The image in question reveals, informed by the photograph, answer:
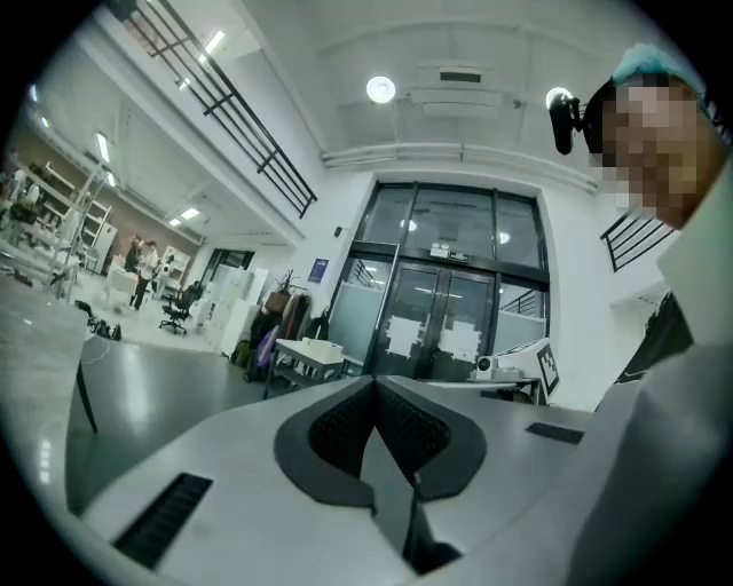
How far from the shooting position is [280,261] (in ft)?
10.93

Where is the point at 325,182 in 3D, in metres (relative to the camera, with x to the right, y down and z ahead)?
(-1.102, -2.701, 3.754)

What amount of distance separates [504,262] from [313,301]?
9.882 ft

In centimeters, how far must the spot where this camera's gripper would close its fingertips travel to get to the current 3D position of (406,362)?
248.7

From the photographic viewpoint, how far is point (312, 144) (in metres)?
3.10

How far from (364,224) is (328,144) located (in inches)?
90.03

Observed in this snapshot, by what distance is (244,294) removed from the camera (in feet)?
9.36

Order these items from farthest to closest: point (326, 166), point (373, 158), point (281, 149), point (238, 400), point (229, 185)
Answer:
1. point (326, 166)
2. point (373, 158)
3. point (281, 149)
4. point (229, 185)
5. point (238, 400)

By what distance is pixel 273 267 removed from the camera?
10.963 feet

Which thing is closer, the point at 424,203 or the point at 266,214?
the point at 266,214

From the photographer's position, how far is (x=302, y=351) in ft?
5.50

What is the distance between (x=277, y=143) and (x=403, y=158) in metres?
2.53

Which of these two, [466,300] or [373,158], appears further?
[373,158]

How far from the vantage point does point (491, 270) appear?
231.4cm

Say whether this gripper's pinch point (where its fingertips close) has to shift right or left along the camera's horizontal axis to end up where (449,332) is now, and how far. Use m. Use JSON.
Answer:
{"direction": "right", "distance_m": 1.108}

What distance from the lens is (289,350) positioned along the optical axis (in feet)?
5.57

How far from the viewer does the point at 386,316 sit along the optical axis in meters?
2.65

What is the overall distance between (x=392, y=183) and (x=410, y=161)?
2.075ft

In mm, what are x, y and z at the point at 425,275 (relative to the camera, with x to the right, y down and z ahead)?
(868, -281, 2687)

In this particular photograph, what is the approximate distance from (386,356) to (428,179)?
351.7cm

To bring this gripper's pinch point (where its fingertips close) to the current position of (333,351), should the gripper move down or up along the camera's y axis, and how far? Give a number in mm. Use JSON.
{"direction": "down", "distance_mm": 557}

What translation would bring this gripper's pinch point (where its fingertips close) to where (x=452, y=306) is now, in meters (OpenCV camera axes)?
(1.199, 0.144, 2.305)

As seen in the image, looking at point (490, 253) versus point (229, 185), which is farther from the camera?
point (490, 253)

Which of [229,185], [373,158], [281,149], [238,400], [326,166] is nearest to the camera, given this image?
[238,400]

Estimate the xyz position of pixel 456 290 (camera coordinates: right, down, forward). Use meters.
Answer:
(1.291, -0.041, 2.471)

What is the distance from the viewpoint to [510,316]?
82.61 inches

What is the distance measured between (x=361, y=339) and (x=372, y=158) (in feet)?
12.12
